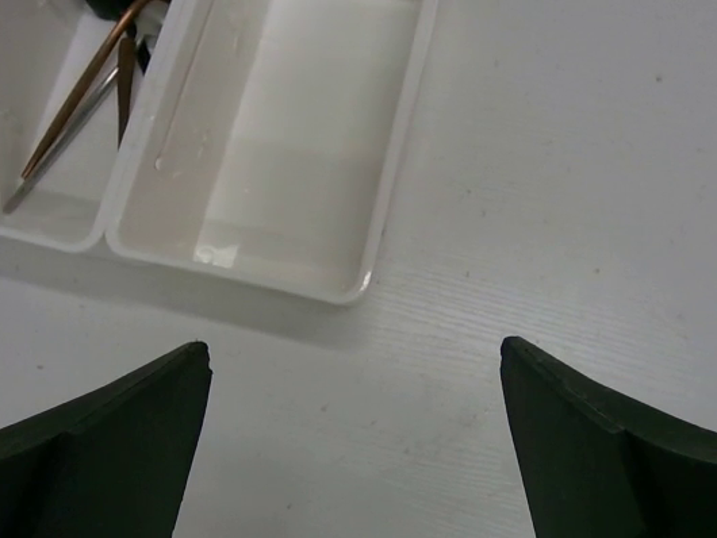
Prompt: Which has more distance from the camera: the surface at [536, 116] or the surface at [368, 269]? Use a full sentence.
Response: Of the surface at [368, 269] and the surface at [536, 116], the more distant from the viewpoint is the surface at [536, 116].

Prompt: Between the surface at [432, 14] and the surface at [402, 329], which is further from where the shot was taken? Use a full sentence.
Response: Comparing the surface at [432, 14] and the surface at [402, 329], the more distant object is the surface at [402, 329].

Prompt: Is the surface at [551, 441] set back farther from the camera than the surface at [621, 508]?
Response: yes

